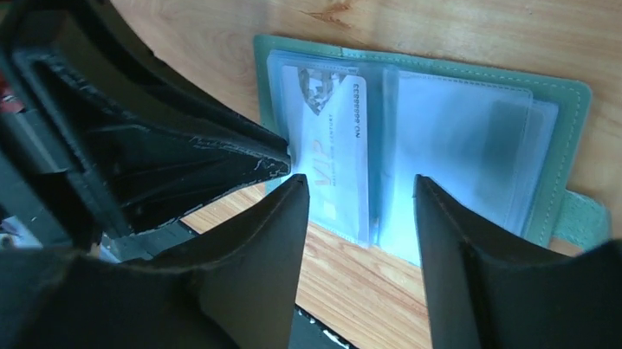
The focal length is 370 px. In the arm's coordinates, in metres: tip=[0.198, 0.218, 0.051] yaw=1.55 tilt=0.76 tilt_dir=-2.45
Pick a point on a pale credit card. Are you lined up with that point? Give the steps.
Pale credit card: pixel (323, 93)
Spot straight below the gripper: (385, 159)
Gap right in the image ≈ -0.032 m
Gap up in the image ≈ 0.029 m
Image right, in the arm's axes = (cos(yaw), sin(yaw)) = (cos(1.55), sin(1.55)) = (0.021, 1.000)
Image up, in the arm's axes = (-sin(yaw), cos(yaw)) = (-1.000, 0.021)
Move = gap right · image right + gap up · image up = -0.032 · (0.021, 1.000) + 0.029 · (-1.000, 0.021) = (-0.030, -0.031) m
Target = tip + move = (0.198, 0.218) + (-0.030, -0.031) = (0.168, 0.187) m
Distance to move = √((-0.030)² + (-0.031)²) = 0.043 m
Lined up (within 0.02 m)? 0.043 ≥ 0.02, so no
